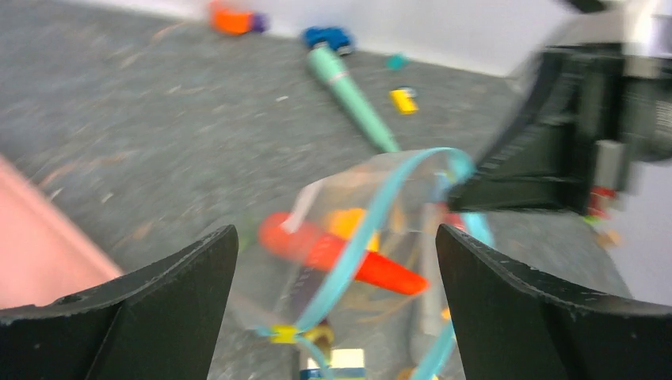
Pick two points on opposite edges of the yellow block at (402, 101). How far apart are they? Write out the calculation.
Actual span ≈ 5.5 cm
Opposite edges: (395, 90), (411, 113)
Apparent span = sqrt((411 - 395)^2 + (113 - 90)^2) = 28 px
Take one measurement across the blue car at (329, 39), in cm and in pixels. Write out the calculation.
Actual span ≈ 9.2 cm
Opposite edges: (303, 34), (351, 43)
Apparent span = sqrt((351 - 303)^2 + (43 - 34)^2) = 49 px
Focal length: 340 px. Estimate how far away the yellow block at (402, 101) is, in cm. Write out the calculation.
Distance from the camera = focal length * actual span / apparent span = 340 * 5.5 / 28 = 66.8 cm
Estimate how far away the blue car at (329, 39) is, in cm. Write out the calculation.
Distance from the camera = focal length * actual span / apparent span = 340 * 9.2 / 49 = 63.8 cm
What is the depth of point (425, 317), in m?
0.42
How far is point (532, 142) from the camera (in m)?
0.21
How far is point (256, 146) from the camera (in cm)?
49.1
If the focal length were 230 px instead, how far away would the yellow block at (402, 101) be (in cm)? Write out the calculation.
Distance from the camera = focal length * actual span / apparent span = 230 * 5.5 / 28 = 45.2 cm
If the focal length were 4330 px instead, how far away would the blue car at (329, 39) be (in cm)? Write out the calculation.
Distance from the camera = focal length * actual span / apparent span = 4330 * 9.2 / 49 = 813.0 cm
